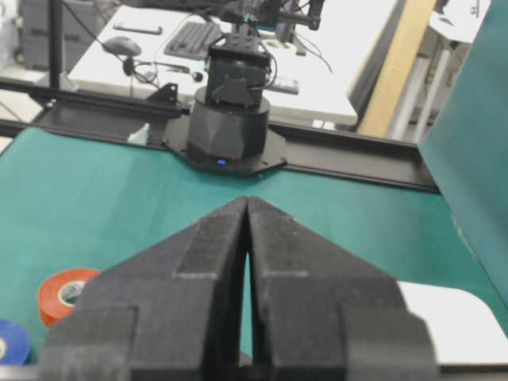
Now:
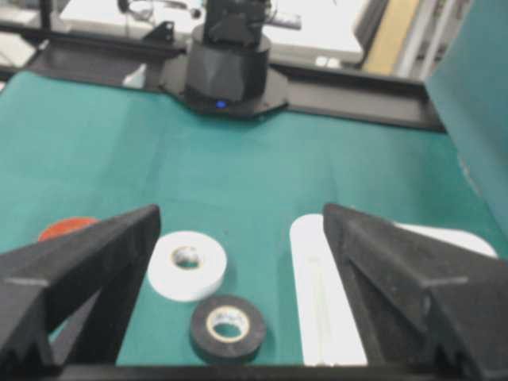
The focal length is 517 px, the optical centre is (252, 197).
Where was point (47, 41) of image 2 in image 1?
[54, 100]
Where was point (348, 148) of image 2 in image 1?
[345, 206]
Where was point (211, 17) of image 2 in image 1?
[213, 80]
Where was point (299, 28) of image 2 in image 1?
[297, 92]
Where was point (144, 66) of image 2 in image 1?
[147, 125]
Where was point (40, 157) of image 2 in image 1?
[44, 209]
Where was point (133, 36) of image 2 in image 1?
[138, 96]
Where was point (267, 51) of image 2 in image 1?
[266, 112]
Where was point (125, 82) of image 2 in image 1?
[130, 140]
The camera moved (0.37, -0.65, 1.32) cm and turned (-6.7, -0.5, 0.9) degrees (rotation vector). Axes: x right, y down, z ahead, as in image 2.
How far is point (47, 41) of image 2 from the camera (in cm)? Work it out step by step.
Same point in image 1: (54, 100)
Lens distortion: small
Without the rotation = (54, 100) rotated by (6.7, 0.5, -0.9) degrees = (51, 39)
Parallax in x = 51 - 47 = 4 px, too small to triangulate
Depth ≈ 87.9 cm
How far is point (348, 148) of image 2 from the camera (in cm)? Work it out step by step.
Same point in image 1: (345, 206)
Lens distortion: small
Without the rotation = (345, 206) rotated by (6.7, 0.5, -0.9) degrees = (350, 144)
Parallax in y = 144 - 148 = -4 px, too small to triangulate
Depth ≈ 72.2 cm
